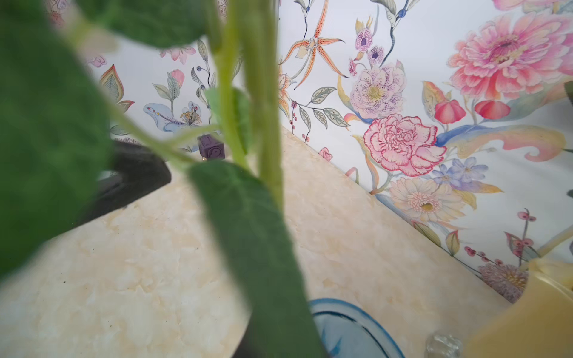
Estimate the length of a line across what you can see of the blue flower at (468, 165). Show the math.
Actual span ≈ 4.3 cm
Edges: (468, 157), (470, 182)
Apparent span = √((470 − 468)² + (182 − 157)²) = 25 px
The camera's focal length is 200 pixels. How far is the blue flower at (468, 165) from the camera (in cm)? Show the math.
Depth = focal length × actual span / apparent span = 200 × 4.3 / 25 = 34.4 cm
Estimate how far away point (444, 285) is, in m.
0.392
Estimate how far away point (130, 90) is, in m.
0.469
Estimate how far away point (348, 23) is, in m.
0.436
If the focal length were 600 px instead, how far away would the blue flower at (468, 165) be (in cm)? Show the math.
Depth = focal length × actual span / apparent span = 600 × 4.3 / 25 = 103.2 cm
